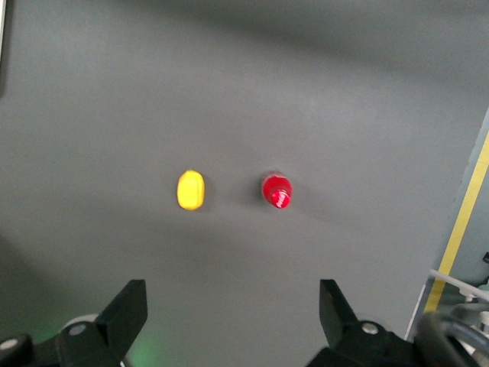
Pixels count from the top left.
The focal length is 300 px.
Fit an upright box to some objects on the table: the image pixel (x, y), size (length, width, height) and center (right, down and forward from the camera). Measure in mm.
1. red bottle: [276, 189], [46, 35, 186], [54, 4, 516] mm
2. yellow plastic object: [191, 185], [74, 48, 43], [-104, 12, 593] mm

